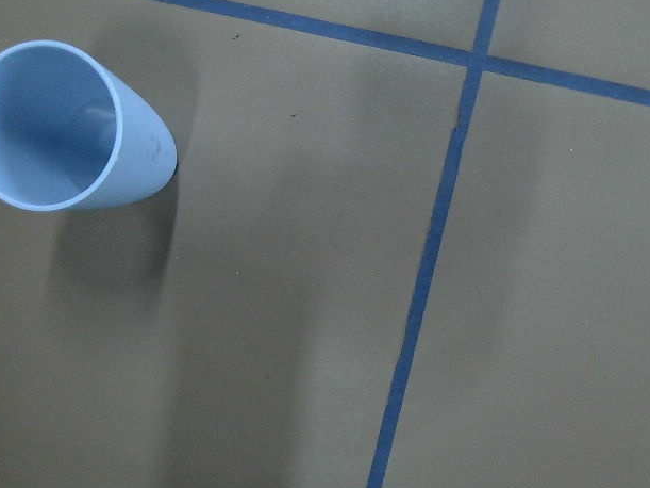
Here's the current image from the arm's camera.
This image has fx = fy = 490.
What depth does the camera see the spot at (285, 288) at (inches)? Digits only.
13.0
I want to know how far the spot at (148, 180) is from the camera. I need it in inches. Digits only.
11.2
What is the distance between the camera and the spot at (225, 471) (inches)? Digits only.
13.2
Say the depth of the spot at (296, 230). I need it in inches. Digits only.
12.9
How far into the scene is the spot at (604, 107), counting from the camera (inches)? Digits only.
12.4
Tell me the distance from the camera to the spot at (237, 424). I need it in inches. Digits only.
13.2
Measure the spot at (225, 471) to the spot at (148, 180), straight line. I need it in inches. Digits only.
7.9
